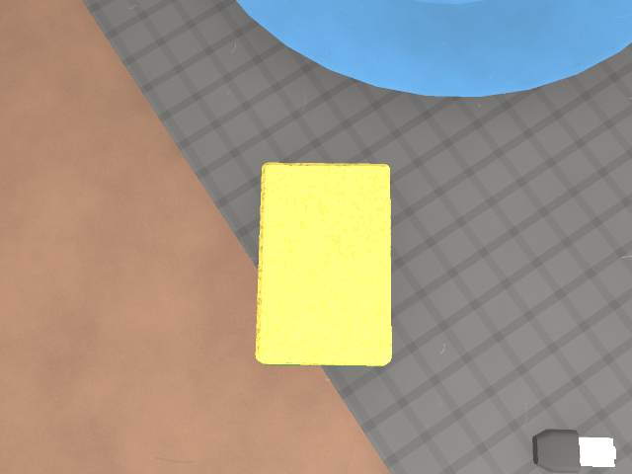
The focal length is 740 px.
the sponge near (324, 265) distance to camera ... 0.313 m
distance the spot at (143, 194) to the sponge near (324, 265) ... 0.099 m
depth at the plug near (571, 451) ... 0.308 m
